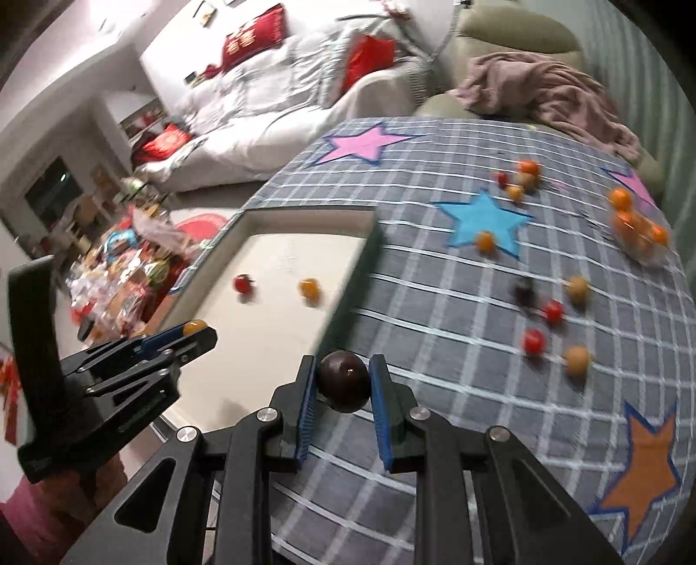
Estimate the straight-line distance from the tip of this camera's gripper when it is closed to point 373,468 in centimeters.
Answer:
9.8

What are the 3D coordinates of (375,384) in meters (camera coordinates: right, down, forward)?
(0.013, 0.033, 0.097)

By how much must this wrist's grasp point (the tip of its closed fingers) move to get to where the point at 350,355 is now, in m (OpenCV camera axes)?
(0.003, -0.011, -0.012)

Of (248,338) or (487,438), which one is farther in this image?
(248,338)

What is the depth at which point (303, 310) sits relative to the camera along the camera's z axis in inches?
10.43

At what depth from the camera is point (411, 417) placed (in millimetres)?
74

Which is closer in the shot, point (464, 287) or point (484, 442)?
point (484, 442)

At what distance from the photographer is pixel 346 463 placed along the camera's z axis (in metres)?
0.173

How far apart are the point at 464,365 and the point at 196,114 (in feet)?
9.744

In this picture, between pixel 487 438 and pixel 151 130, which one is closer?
pixel 487 438

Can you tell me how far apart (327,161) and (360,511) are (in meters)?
0.526

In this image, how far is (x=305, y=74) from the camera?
1.256 metres

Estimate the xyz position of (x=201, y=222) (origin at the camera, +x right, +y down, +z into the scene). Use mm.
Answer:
(-542, -290, 909)

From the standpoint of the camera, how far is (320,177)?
43.2cm

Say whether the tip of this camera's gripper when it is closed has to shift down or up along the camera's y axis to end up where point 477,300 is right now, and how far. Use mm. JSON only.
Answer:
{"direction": "up", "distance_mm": 34}

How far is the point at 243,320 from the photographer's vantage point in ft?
0.916

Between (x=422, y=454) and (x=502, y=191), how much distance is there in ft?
1.191

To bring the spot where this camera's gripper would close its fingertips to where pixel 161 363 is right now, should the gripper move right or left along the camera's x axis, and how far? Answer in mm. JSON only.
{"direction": "left", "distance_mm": 110}

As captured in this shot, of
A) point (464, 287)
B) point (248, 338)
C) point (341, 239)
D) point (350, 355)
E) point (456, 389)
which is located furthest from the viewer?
point (341, 239)

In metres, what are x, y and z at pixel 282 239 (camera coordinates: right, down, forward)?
(-0.079, -0.077, 0.346)

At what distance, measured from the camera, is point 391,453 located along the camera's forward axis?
64 millimetres

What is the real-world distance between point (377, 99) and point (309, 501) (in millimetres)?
1077

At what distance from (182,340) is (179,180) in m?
2.333

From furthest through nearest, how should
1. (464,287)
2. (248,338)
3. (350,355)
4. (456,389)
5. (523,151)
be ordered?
(523,151)
(248,338)
(464,287)
(456,389)
(350,355)

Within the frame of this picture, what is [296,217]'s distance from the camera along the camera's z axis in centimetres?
33.9

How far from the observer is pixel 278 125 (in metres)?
1.119

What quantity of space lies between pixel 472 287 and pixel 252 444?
0.754ft
